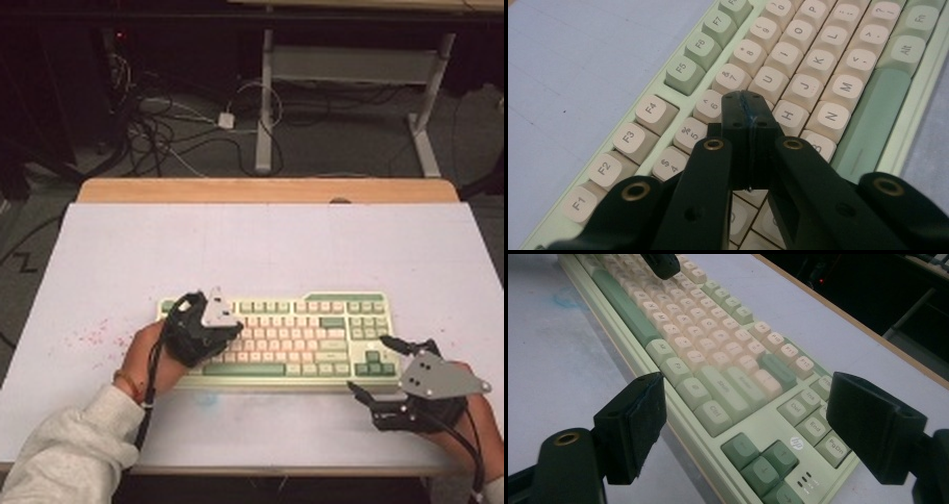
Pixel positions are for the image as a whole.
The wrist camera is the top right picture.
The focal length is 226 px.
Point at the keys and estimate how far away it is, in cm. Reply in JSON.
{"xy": [791, 112], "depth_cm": 11.5}
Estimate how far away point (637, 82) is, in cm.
18.0
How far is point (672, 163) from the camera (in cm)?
11.1
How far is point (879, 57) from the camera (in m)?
0.126
